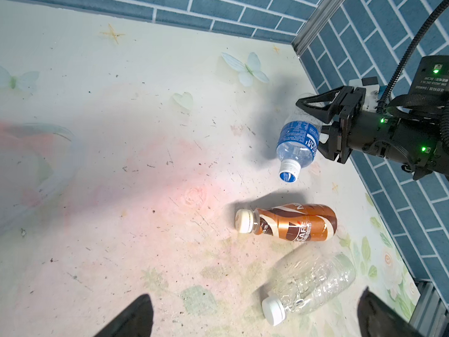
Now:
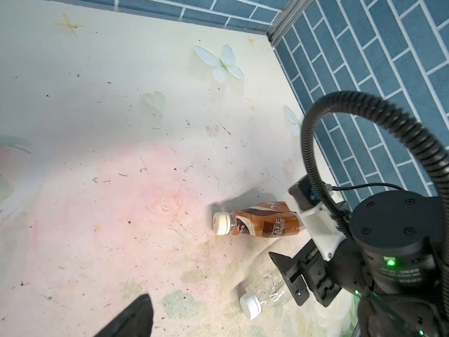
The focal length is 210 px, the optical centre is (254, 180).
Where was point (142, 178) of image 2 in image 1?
[168, 170]
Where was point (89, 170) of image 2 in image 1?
[120, 159]
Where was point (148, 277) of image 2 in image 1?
[168, 268]
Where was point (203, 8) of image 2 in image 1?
[231, 20]
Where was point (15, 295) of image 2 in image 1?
[44, 270]
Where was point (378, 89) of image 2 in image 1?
hidden
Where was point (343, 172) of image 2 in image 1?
[374, 180]
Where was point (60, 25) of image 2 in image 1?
[105, 34]
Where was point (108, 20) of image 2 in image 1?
[147, 30]
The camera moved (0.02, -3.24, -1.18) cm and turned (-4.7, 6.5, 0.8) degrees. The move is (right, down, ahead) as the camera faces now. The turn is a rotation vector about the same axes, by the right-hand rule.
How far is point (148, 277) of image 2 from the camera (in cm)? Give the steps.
In image 1: (168, 268)
Lens distortion: small, but non-square pixels can throw off triangulation
Depth: about 26.6 cm
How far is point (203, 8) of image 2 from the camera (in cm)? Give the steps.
In image 1: (231, 20)
Lens distortion: small, but non-square pixels can throw off triangulation
Depth: about 45.4 cm
